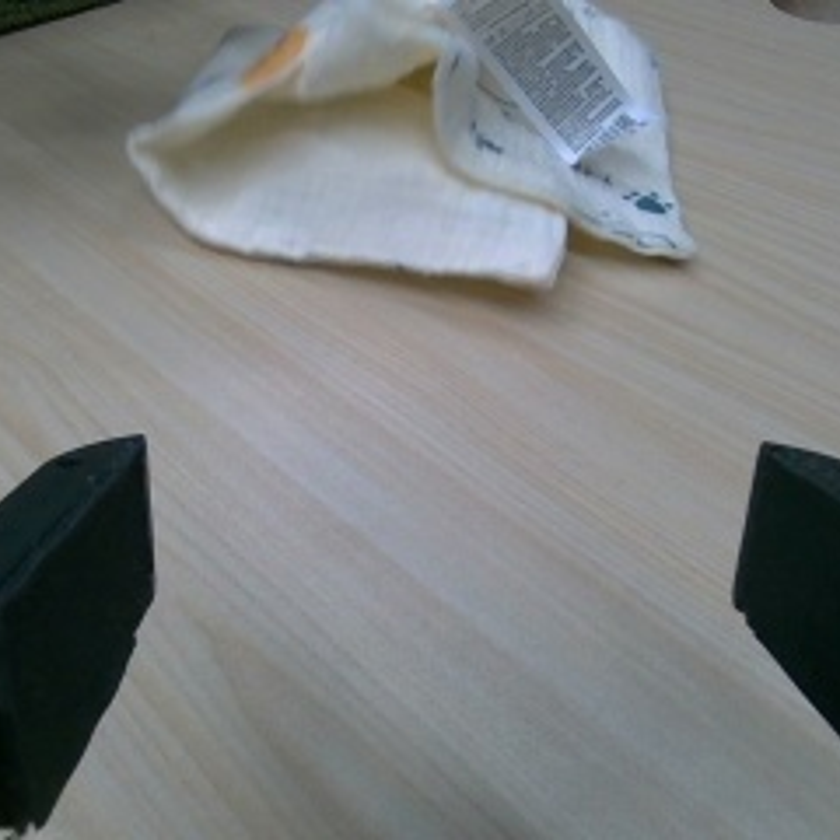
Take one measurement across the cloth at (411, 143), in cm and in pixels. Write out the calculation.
Physical size ≈ 19.5 cm
Endpoints: (131, 143), (666, 143)
Size in the image = 666 - 131 = 535 px
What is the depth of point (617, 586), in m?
0.166
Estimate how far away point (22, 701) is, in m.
0.067
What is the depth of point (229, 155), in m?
0.251
